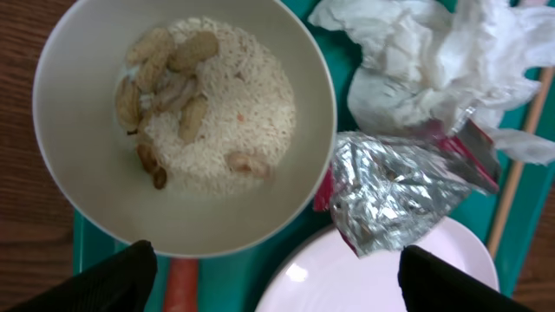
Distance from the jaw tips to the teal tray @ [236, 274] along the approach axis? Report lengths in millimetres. The teal tray: 61 mm.
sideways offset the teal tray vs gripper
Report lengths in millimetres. My estimate is 27 mm left.
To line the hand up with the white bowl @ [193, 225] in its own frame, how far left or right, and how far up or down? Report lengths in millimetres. Aligning the claw with the white bowl @ [193, 225] in the gripper's frame takes 43 mm left and 25 mm down.
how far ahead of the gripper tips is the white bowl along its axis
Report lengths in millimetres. Estimated 45 mm.
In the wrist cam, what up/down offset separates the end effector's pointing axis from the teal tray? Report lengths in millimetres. Should be 78 mm down.
